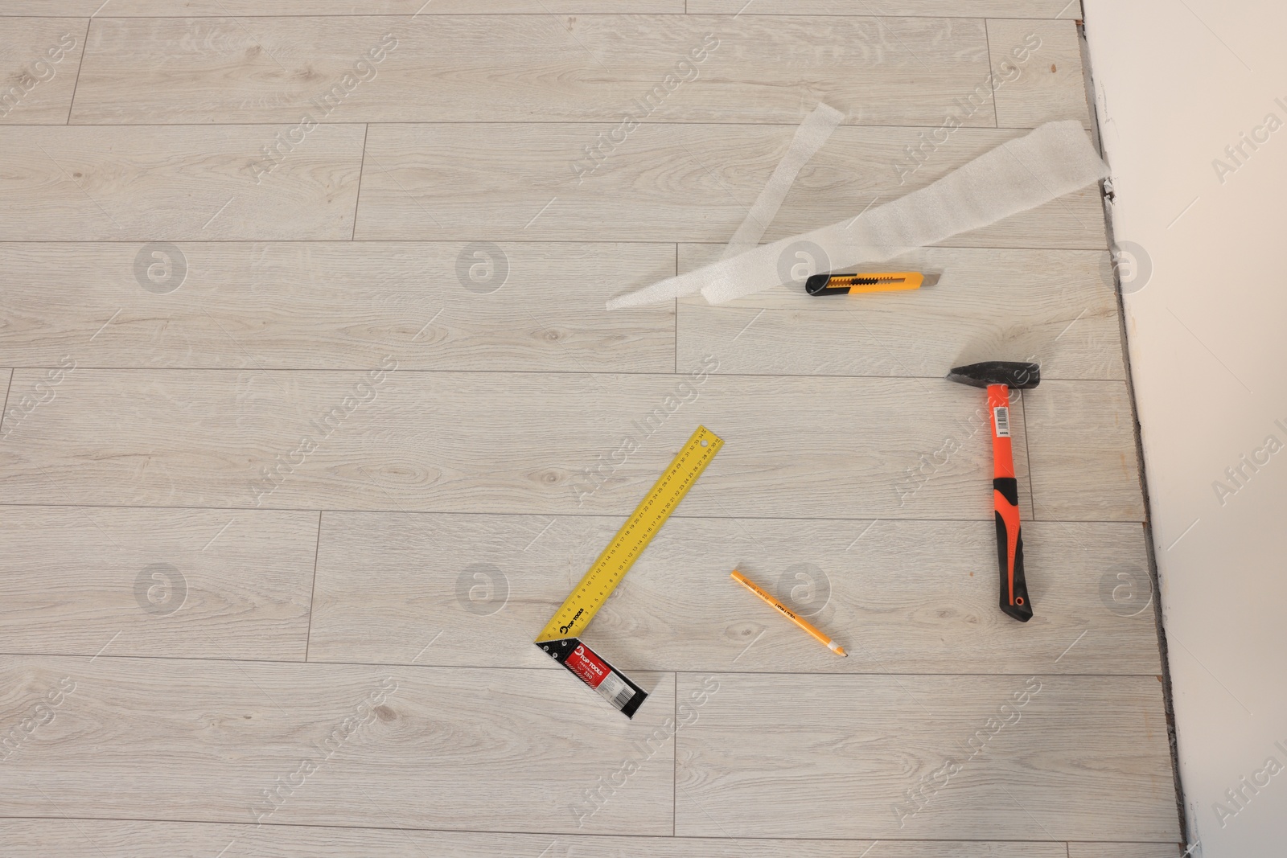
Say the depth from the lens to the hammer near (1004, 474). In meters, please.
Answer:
1.159 meters.
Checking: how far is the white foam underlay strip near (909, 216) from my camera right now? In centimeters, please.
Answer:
127.7 centimeters.
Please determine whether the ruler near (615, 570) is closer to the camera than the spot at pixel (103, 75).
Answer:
Yes.
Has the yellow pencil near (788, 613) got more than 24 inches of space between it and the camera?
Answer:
Yes.
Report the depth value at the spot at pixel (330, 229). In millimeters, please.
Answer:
1300 millimeters.
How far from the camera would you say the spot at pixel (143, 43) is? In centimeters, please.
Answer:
139.6 centimeters.
